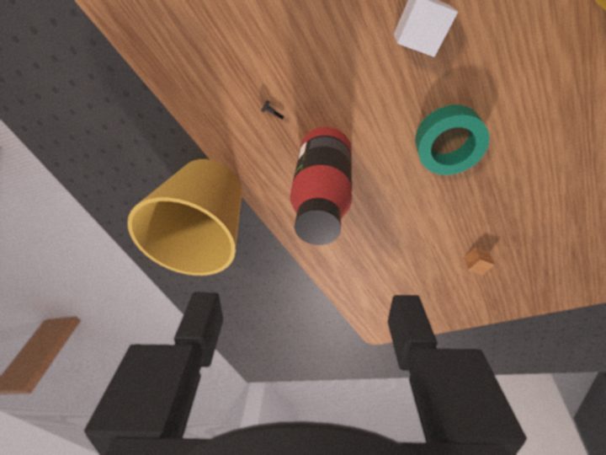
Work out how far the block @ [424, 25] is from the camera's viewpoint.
7.7 inches
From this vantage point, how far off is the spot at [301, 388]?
94.9 inches
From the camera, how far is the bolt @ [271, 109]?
10.1 inches
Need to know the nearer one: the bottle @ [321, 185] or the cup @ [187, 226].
the bottle
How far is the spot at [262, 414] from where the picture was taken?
86.3 inches
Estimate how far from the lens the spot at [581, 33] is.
8.2 inches
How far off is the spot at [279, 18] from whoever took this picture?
8.7 inches
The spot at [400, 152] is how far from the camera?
10.9 inches
